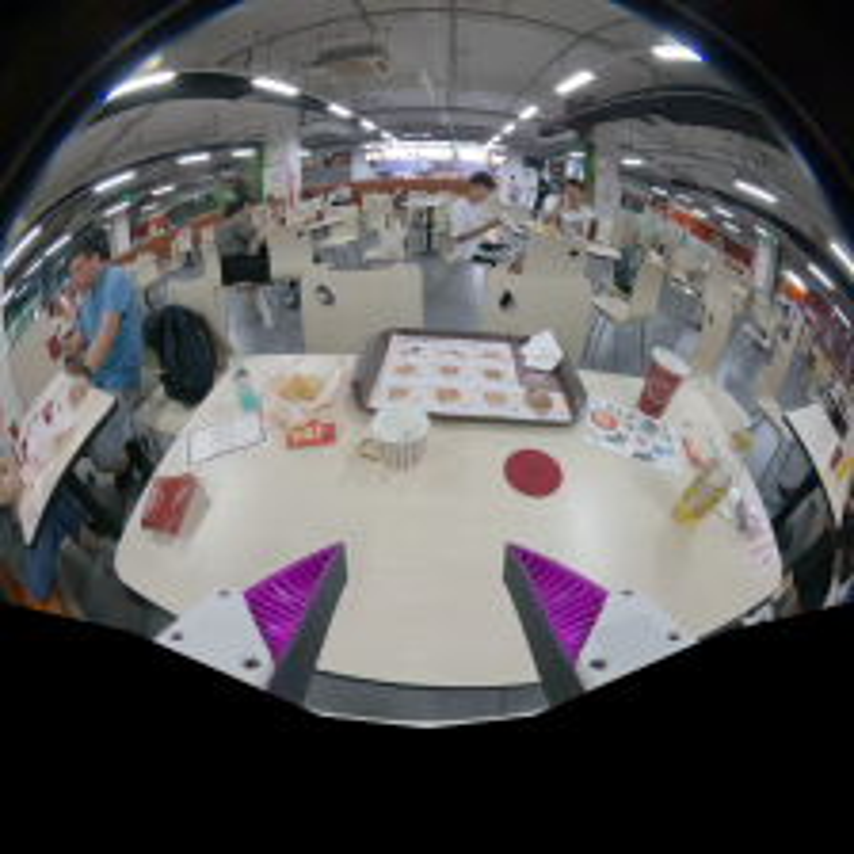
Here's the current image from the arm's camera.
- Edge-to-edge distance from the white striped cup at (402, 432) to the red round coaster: 11.8 centimeters
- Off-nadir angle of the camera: 46 degrees
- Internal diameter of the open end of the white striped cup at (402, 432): 7.2 centimeters
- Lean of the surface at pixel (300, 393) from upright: 80 degrees
